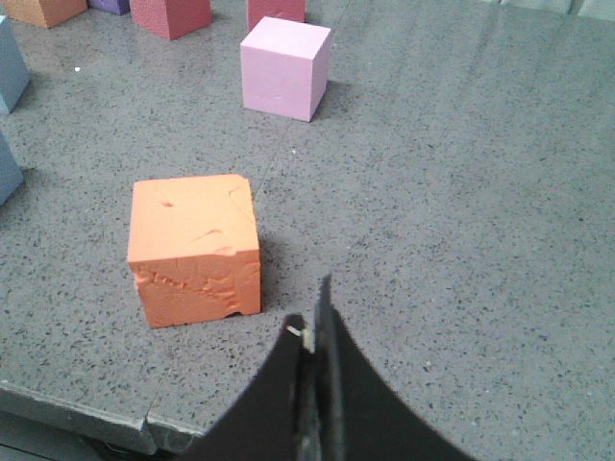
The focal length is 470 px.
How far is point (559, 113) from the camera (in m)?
0.46
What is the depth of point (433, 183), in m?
0.37
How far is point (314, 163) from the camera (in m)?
0.38
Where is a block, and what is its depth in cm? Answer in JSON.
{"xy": [193, 244], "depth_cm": 23.6}
